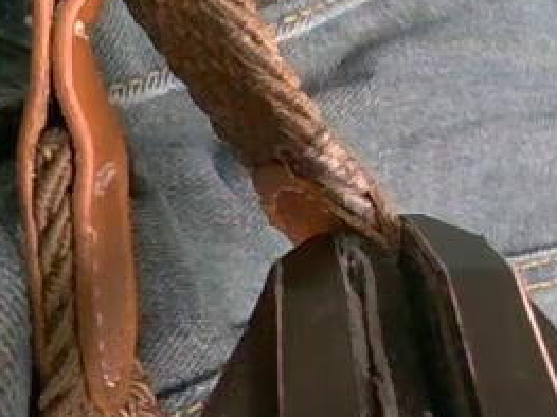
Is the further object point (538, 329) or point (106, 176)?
point (106, 176)

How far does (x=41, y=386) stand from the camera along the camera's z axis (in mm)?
98

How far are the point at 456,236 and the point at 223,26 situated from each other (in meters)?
0.032

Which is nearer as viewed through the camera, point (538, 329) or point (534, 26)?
point (538, 329)

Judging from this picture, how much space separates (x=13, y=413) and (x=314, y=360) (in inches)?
1.98

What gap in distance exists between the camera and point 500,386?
0.064 metres

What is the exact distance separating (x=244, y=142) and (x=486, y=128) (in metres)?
0.121

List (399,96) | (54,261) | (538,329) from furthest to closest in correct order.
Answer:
1. (399,96)
2. (54,261)
3. (538,329)

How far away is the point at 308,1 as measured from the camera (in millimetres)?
173

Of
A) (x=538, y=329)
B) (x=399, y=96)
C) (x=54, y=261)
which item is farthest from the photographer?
(x=399, y=96)

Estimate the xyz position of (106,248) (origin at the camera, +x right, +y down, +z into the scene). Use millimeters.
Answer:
(-19, 5, 96)

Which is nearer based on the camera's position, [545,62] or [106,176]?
[106,176]

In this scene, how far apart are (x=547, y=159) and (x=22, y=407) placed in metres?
0.157

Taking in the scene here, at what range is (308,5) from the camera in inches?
6.80

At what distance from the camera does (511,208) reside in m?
0.208

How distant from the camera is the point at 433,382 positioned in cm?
6.9

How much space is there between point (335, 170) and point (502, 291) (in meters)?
0.024

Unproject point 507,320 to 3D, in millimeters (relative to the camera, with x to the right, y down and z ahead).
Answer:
(19, 9, 69)

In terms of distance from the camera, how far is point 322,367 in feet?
0.210

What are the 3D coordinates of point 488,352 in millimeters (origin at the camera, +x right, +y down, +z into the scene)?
(17, 11, 66)

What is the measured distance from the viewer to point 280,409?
61 mm

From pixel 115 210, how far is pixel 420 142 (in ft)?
0.359

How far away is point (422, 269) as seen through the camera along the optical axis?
7.8 cm
